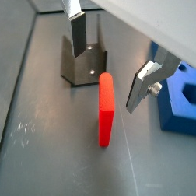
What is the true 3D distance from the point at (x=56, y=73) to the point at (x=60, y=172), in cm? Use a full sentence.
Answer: The point at (x=56, y=73) and the point at (x=60, y=172) are 19.1 centimetres apart.
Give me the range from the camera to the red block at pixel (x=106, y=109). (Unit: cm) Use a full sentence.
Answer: The estimated depth of the red block at pixel (x=106, y=109) from the camera is 16.0 centimetres.
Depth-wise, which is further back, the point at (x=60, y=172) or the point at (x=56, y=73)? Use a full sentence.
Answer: Between the point at (x=60, y=172) and the point at (x=56, y=73), the greater distance from the camera belongs to the point at (x=56, y=73).
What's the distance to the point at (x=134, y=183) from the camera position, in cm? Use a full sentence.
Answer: Seen from the camera, the point at (x=134, y=183) lies at a depth of 21.2 centimetres.
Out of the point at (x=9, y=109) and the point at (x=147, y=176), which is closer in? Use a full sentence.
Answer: Measured from the camera, the closer of the point at (x=9, y=109) and the point at (x=147, y=176) is the point at (x=147, y=176).
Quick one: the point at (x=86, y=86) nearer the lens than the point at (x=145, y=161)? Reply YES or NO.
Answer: NO
